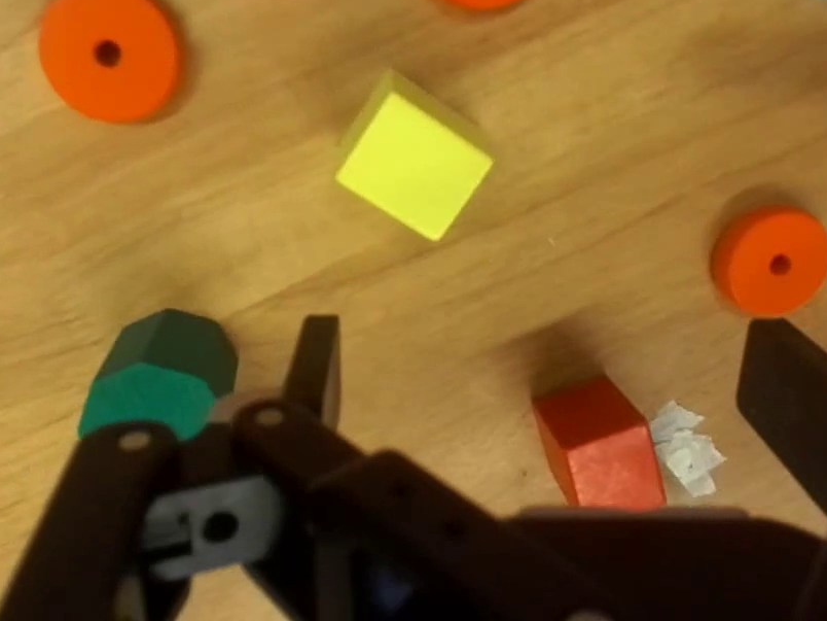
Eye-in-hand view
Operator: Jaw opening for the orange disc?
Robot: 1.5in
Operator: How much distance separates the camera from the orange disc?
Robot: 9.6in
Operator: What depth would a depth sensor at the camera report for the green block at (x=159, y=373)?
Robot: 7.8in
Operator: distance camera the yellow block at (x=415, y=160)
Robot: 7.8in
